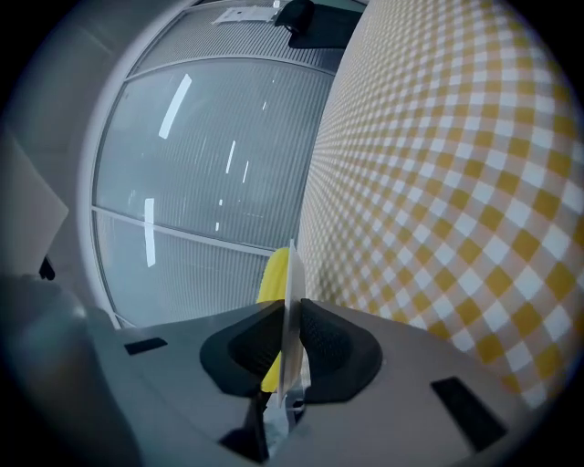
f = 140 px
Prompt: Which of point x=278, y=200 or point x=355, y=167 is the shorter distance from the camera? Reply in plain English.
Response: I'd say point x=355, y=167.

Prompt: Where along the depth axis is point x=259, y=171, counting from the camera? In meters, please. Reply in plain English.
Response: Maybe 0.601 meters.

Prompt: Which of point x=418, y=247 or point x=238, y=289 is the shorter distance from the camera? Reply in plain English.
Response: That would be point x=418, y=247.

